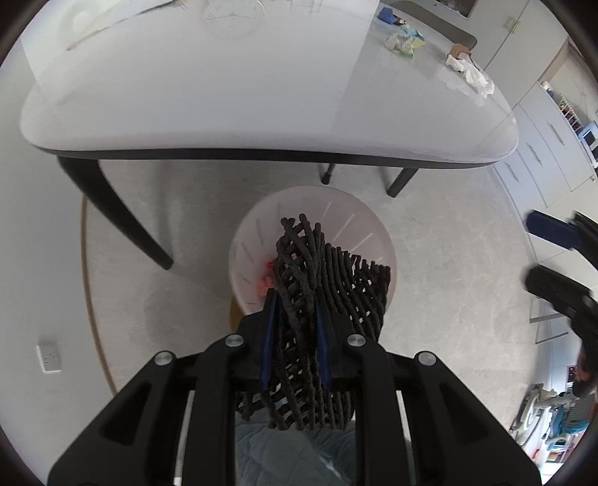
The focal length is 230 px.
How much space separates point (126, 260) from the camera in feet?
2.52

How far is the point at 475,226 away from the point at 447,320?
2.171 feet

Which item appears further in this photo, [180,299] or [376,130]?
[180,299]

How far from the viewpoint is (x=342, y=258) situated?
147mm

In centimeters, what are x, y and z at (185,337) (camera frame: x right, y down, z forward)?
(-39.8, 34.2, 72.3)

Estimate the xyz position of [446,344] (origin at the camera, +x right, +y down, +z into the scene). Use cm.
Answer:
(72.7, 48.3, 84.8)

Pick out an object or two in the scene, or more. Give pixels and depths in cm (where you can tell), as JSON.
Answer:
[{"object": "white trash bin", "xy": [254, 232], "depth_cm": 37.8}, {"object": "black mesh net", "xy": [329, 272]}]

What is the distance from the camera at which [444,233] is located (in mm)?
1041

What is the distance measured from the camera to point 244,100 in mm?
114

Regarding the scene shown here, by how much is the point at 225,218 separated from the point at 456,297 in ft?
3.79

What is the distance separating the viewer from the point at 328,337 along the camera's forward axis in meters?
0.08

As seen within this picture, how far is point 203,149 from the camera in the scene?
10.9 centimetres

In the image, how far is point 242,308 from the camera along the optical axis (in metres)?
0.29

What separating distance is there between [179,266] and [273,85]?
82.7 centimetres

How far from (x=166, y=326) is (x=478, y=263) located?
1585mm

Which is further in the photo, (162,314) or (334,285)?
(162,314)

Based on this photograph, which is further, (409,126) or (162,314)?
(162,314)

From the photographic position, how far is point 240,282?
32.4 cm
